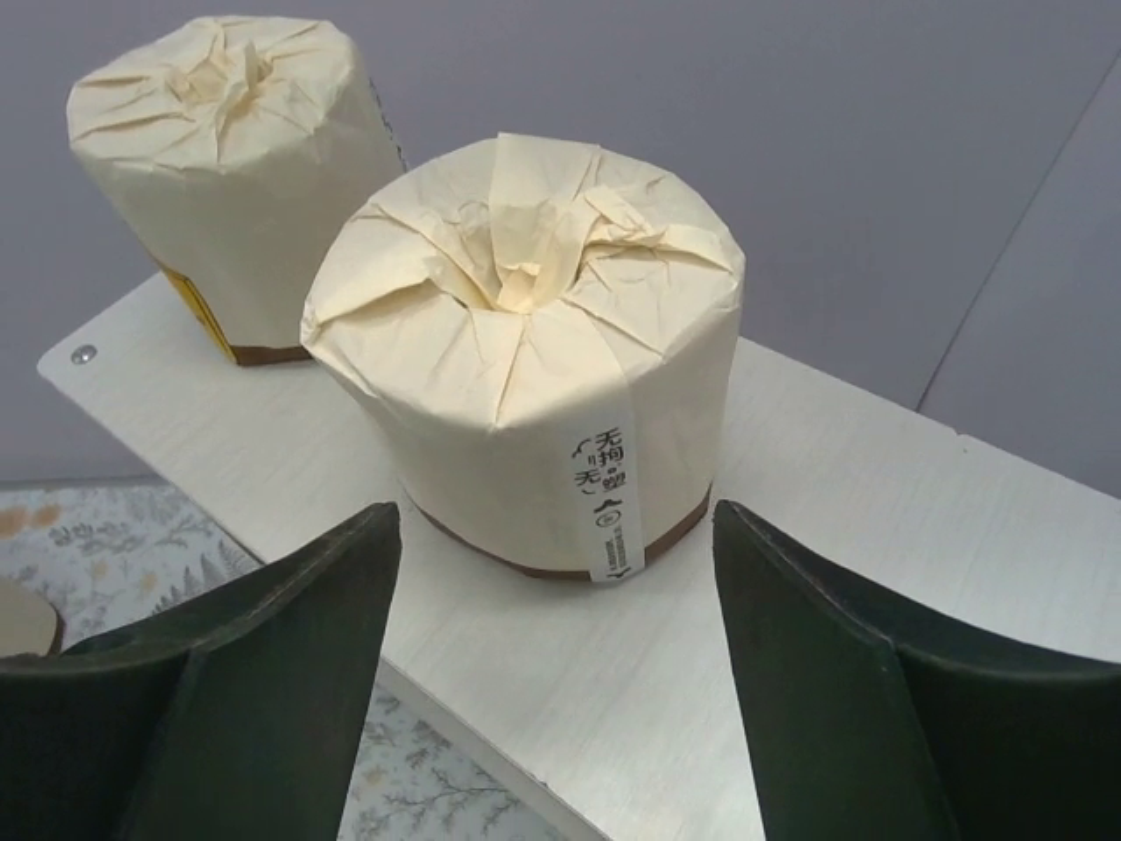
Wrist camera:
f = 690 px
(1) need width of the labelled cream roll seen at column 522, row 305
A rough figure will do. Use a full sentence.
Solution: The real-world width of the labelled cream roll seen at column 522, row 305 is close to 12 centimetres.
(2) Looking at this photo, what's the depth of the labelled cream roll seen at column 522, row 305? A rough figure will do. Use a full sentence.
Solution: The z-distance from the camera to the labelled cream roll seen at column 522, row 305 is 19 centimetres.
